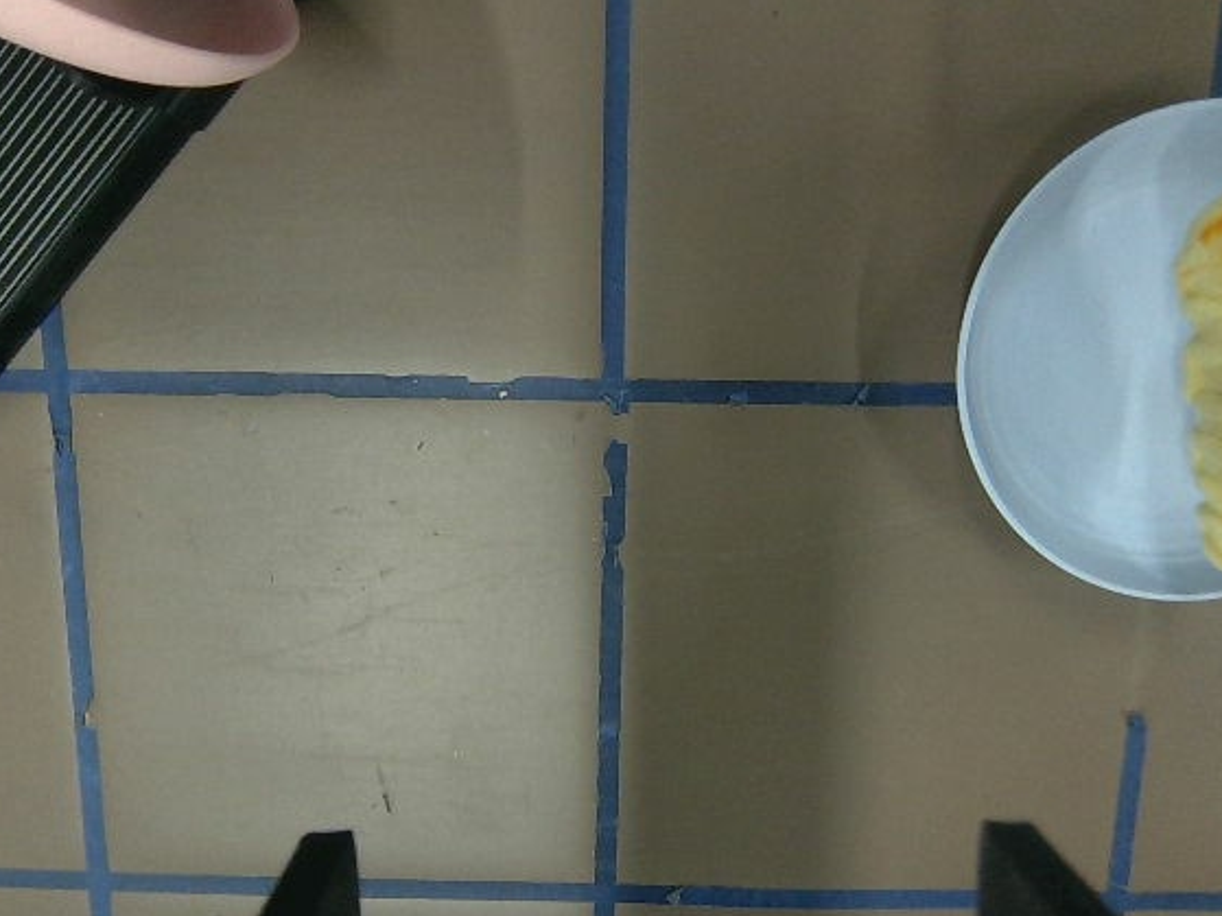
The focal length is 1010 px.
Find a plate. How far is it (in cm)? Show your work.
Pixel: (1072, 401)
Edge pixels: (1104, 587), (1120, 126)
Size in the image = sqrt((1120 - 1104)**2 + (587 - 126)**2) = 461 px
Actual size ~ 18.2 cm
Depth = focal length * actual size / size in the image = 1010 * 18.2 / 461 = 39.9 cm
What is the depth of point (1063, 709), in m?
0.457
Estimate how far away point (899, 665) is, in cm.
45.4
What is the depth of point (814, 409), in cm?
43.3
